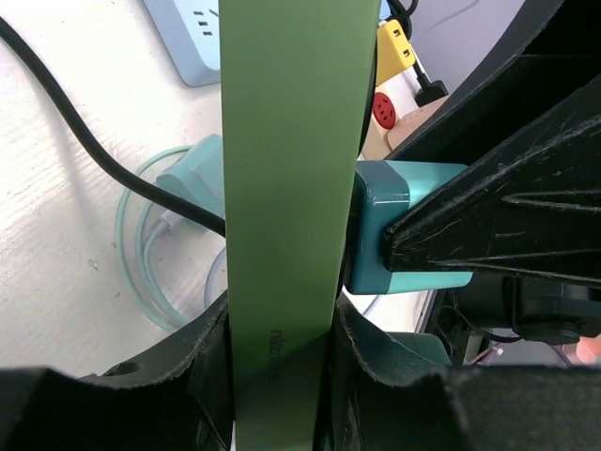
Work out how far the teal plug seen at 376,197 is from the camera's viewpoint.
about 10.2 centimetres
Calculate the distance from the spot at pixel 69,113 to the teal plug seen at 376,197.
about 17.9 centimetres
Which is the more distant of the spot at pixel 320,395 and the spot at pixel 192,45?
the spot at pixel 192,45
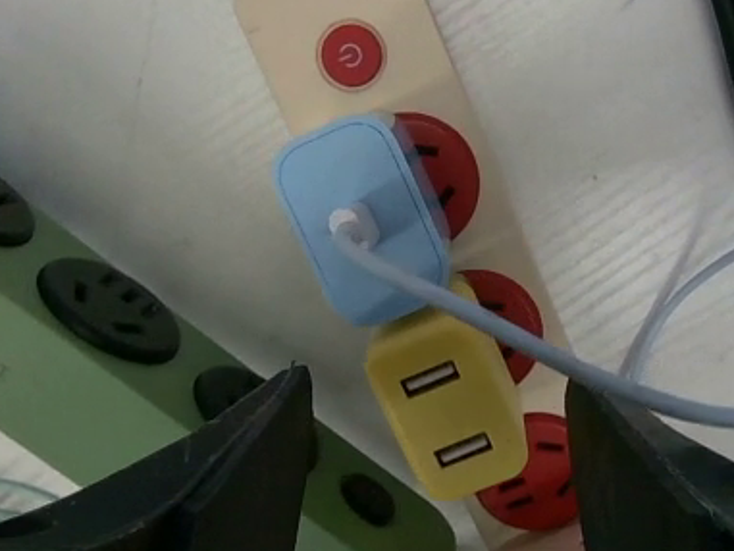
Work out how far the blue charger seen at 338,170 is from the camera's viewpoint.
about 15.6 centimetres
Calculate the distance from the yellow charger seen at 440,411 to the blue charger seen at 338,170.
about 5.5 centimetres
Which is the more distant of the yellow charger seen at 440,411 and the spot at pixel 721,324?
the spot at pixel 721,324
